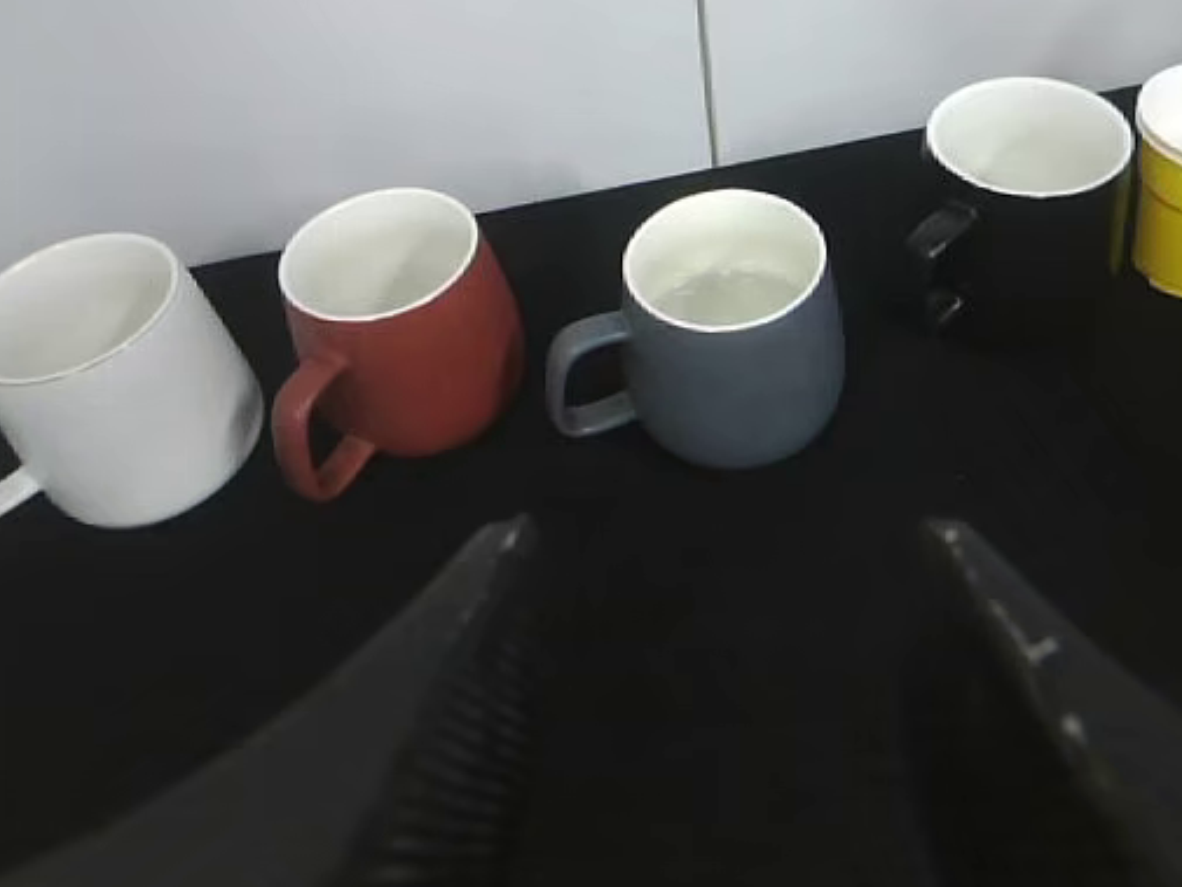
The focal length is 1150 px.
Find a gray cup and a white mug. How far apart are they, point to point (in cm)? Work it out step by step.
Gray cup: at (729, 349), depth ~ 41.8 cm
White mug: at (97, 373), depth ~ 42.7 cm
Difference across the image ~ 23.2 cm
Depth difference = 42.7 - 41.8 = 0.9 cm
Distance = sqrt(difference across the image**2 + depth difference**2) = sqrt(23.2**2 + 0.9**2) = 23.2 cm
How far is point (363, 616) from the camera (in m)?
0.431
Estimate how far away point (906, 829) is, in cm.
35.9
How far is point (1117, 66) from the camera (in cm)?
63.8
